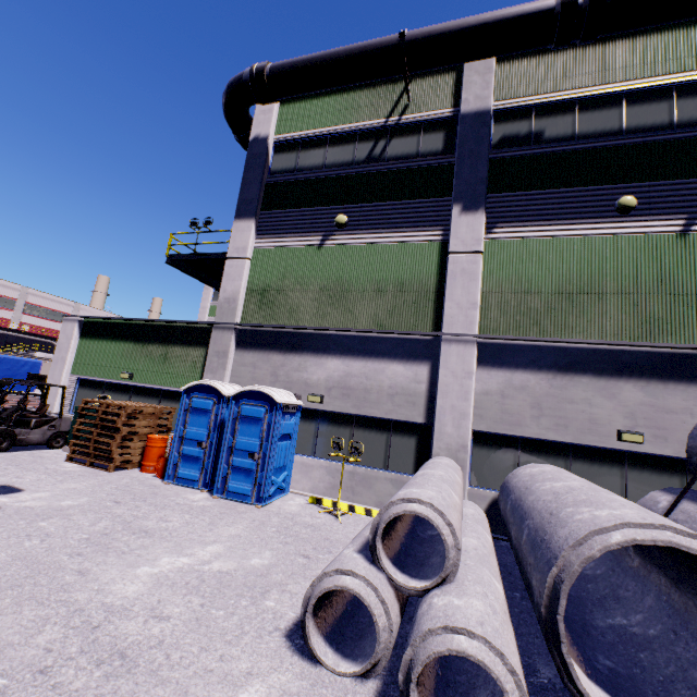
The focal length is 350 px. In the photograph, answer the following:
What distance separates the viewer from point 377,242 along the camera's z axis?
37.4 ft

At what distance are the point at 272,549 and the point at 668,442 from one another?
9067mm

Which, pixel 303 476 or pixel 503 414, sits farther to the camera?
pixel 303 476

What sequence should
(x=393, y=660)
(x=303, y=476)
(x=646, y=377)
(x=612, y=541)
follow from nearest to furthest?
(x=612, y=541) → (x=393, y=660) → (x=646, y=377) → (x=303, y=476)

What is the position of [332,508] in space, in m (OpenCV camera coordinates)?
(-0.43, 4.32, 9.45)

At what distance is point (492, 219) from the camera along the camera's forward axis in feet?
34.0

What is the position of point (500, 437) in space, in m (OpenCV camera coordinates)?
(4.05, 2.36, 9.28)

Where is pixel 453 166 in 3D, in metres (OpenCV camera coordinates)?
(3.35, -5.81, 11.10)

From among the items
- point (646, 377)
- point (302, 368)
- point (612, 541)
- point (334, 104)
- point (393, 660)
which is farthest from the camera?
point (334, 104)

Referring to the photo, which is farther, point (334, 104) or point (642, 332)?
point (334, 104)

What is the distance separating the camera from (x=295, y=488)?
10633mm

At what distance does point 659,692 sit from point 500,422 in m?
5.75

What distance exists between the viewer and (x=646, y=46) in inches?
393

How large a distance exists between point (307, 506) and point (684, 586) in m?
7.30

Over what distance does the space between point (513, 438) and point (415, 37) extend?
39.3 feet

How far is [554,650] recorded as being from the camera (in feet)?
11.6

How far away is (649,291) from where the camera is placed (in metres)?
8.77

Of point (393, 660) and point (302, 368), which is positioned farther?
point (302, 368)

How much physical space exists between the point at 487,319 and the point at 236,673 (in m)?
9.09

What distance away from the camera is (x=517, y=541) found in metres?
5.39

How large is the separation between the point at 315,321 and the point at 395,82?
9.10 meters

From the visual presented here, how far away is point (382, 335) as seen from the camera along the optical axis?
10.7 m

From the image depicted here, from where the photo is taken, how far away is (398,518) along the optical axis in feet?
17.1
